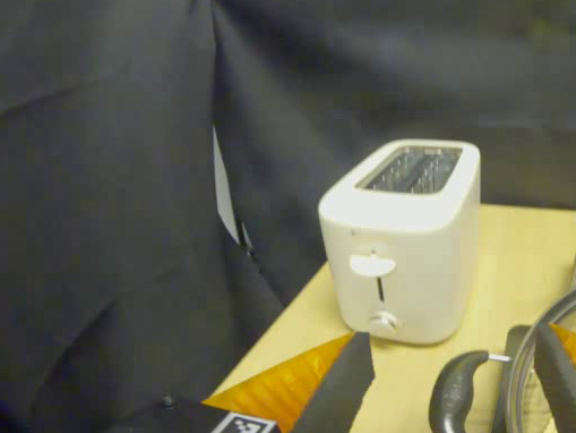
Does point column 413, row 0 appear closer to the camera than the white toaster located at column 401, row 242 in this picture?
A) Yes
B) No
B)
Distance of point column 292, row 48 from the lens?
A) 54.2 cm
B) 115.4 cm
A)
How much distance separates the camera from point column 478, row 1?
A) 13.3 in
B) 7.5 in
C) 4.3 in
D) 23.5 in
A)
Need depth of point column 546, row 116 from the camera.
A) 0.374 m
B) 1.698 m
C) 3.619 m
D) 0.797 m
A)
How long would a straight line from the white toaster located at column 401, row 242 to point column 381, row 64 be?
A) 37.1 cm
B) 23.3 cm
A)
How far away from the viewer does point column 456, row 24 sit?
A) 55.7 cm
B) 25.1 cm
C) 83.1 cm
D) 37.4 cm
D)
